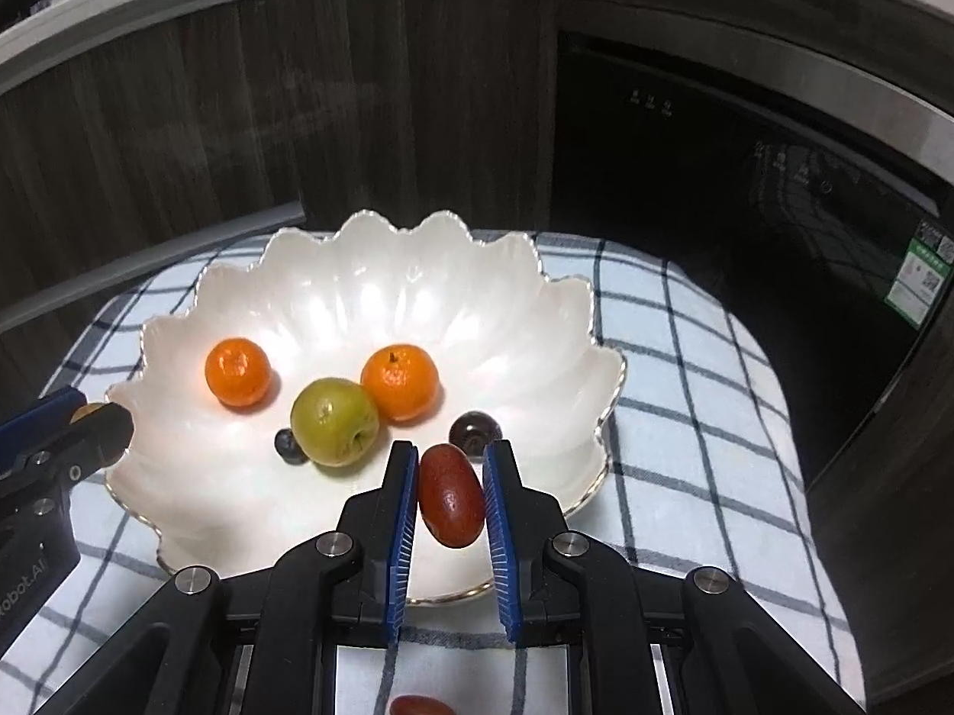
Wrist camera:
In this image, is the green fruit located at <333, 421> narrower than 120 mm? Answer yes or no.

Yes

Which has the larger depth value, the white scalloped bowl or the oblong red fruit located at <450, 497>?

The more distant is the white scalloped bowl.

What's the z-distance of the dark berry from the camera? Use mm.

Estimated at 250 mm.

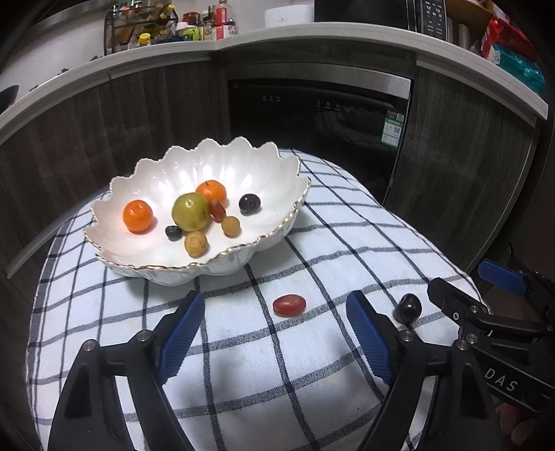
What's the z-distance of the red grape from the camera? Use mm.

Estimated at 178 mm.

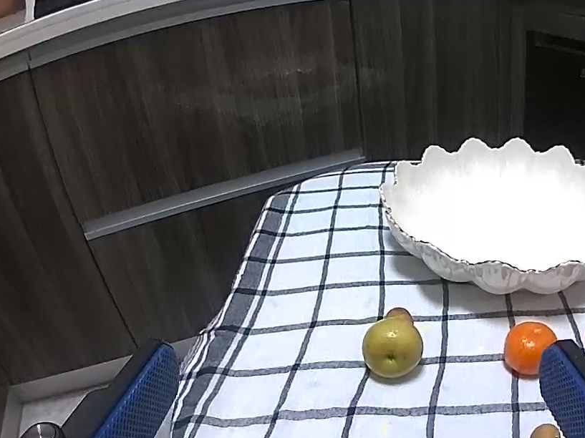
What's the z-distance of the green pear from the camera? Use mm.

Estimated at 322 mm.

